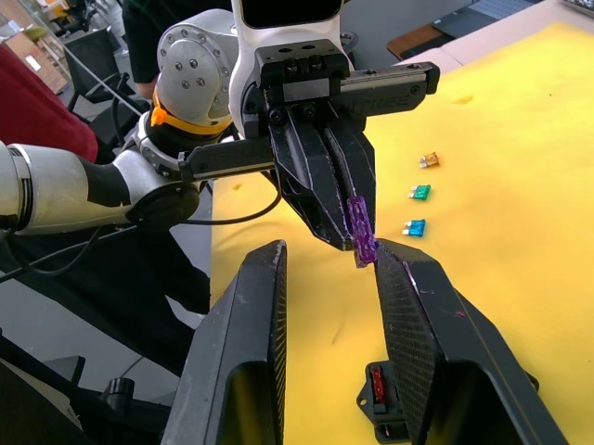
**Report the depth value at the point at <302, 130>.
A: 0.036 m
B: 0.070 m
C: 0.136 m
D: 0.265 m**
C

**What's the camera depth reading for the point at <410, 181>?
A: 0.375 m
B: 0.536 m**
A

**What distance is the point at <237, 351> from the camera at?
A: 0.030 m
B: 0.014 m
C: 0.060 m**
C

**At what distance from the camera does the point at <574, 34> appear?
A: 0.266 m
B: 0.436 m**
B

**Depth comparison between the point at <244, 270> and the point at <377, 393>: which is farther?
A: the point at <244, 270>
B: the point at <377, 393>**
B

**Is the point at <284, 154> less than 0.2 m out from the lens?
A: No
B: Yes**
B

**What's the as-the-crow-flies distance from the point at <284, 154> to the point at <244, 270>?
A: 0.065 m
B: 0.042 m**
A

